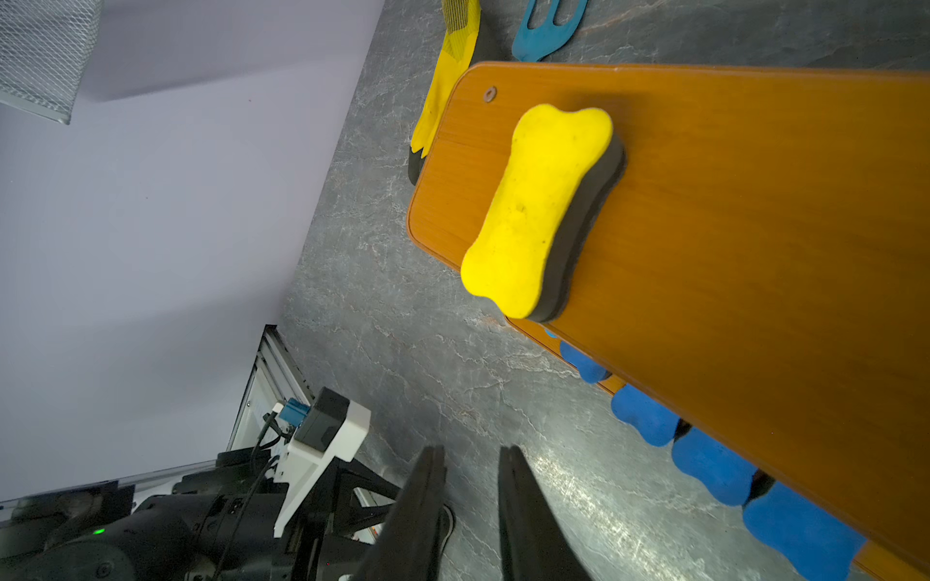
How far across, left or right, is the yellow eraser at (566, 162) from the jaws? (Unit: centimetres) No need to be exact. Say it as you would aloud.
Right: three centimetres

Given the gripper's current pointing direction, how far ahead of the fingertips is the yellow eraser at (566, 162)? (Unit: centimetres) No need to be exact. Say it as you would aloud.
Five centimetres

